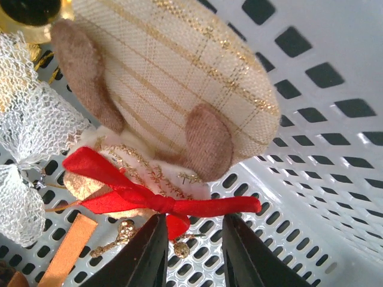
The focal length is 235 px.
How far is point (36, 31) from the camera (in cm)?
11.0
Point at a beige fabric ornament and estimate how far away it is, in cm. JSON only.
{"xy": [173, 84], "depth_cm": 7.2}
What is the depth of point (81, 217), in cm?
14.0
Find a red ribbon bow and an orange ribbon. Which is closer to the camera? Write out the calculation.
Red ribbon bow: pixel (149, 195), depth ~ 9.2 cm
Orange ribbon: pixel (65, 251), depth ~ 14.2 cm
Compare the depths: 9.2 < 14.2
Closer: red ribbon bow
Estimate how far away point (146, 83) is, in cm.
7.7
